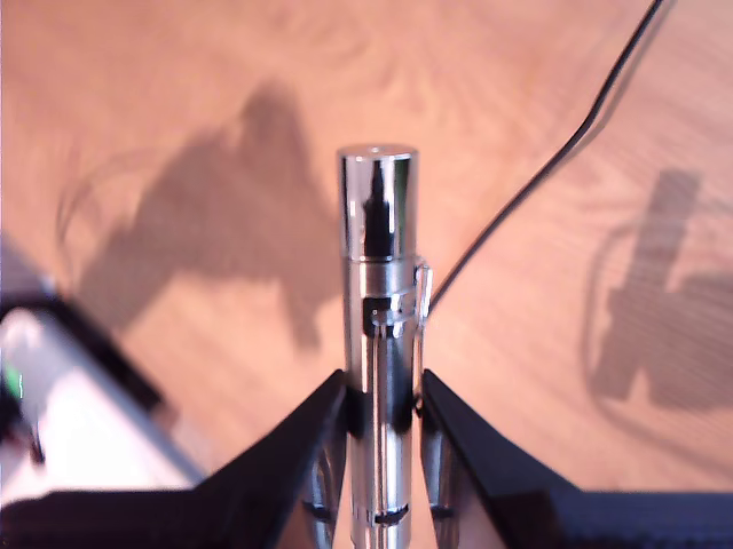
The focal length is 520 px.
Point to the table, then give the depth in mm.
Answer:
(173,102), 399 mm

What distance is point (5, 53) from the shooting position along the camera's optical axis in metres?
0.481

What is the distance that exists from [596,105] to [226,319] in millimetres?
275

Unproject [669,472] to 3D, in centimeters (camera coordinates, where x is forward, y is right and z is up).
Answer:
(26.7, 15.1, -10.2)

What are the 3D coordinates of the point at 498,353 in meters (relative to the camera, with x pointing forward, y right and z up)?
(0.301, 0.073, -0.046)

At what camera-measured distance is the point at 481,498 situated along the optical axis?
7.7 centimetres

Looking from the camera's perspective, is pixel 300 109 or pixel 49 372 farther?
pixel 49 372

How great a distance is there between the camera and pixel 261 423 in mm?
364

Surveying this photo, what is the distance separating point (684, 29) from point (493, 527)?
0.958 feet

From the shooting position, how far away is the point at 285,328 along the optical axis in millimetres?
358

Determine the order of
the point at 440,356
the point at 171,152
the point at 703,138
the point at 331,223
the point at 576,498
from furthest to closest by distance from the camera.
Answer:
the point at 171,152 > the point at 331,223 > the point at 440,356 > the point at 703,138 > the point at 576,498

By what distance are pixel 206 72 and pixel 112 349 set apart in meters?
0.239

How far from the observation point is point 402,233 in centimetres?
10.5

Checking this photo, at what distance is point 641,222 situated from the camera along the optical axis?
0.274 metres

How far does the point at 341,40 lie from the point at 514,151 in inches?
5.47

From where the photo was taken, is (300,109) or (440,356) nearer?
(440,356)

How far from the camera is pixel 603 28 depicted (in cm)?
28.4

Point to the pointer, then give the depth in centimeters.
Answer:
[378,264], 10.6 centimeters

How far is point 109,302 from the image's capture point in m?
0.423
